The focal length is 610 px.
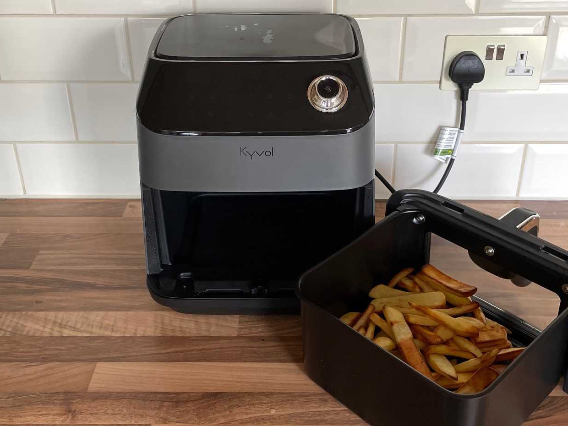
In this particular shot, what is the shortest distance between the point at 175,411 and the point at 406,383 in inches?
9.7

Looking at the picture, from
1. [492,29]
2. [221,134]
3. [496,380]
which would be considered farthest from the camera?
[492,29]

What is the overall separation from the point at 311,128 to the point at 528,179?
53cm

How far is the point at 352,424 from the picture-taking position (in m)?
0.60

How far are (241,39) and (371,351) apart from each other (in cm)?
40

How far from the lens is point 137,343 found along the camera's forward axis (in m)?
0.71

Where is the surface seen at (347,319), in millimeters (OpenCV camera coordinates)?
(67, 112, 636)

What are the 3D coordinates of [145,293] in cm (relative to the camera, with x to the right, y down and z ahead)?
(-18, 11, 80)

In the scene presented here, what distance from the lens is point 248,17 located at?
2.64 ft

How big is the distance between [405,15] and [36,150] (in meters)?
0.62

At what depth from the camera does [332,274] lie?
0.64m

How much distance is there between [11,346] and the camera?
2.32 feet

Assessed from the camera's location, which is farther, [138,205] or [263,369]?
[138,205]

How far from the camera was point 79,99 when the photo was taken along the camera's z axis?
3.12ft

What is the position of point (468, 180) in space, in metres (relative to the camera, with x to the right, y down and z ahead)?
(0.31, -0.05, 1.00)

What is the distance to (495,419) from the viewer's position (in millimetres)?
520

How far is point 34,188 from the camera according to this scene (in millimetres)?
1026

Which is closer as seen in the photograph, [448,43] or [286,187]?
[286,187]

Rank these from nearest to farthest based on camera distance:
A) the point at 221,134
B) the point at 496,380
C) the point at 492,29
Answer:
1. the point at 496,380
2. the point at 221,134
3. the point at 492,29

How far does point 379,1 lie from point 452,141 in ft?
0.80

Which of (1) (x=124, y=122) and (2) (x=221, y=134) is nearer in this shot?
(2) (x=221, y=134)

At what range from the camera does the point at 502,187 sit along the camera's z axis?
39.4 inches

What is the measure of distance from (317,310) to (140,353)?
242 mm
